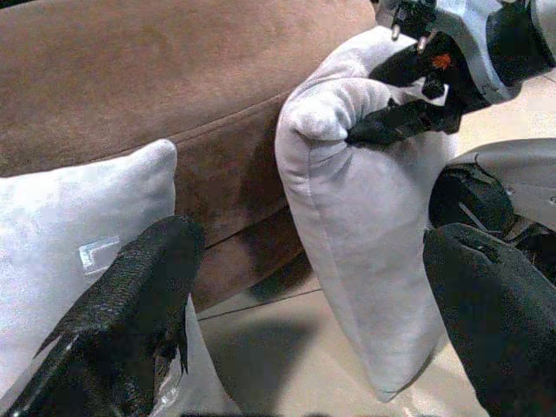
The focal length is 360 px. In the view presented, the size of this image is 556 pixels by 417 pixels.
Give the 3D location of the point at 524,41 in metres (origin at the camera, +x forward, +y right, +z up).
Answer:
(0.201, 0.140, 0.096)

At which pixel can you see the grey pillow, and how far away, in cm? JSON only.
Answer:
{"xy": [365, 260], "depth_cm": 32.5}

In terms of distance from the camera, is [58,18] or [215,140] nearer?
[215,140]

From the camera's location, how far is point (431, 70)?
9.77 inches

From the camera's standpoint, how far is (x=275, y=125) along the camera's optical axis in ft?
1.05

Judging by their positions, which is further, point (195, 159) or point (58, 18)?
point (58, 18)

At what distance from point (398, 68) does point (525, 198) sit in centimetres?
16.4

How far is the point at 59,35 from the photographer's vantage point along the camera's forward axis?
31.9 cm

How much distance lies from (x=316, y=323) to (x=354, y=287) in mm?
216

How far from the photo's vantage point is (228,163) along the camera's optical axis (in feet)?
1.04

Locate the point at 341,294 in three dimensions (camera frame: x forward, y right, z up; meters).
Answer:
(0.361, 0.063, -0.087)

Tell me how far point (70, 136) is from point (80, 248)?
4.18 inches

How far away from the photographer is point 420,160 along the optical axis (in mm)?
308

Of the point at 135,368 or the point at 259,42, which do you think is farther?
the point at 259,42

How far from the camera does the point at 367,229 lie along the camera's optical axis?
30.8 centimetres

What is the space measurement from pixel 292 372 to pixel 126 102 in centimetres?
40.5

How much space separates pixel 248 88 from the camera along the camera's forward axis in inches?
11.67

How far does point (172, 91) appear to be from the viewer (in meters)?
0.28
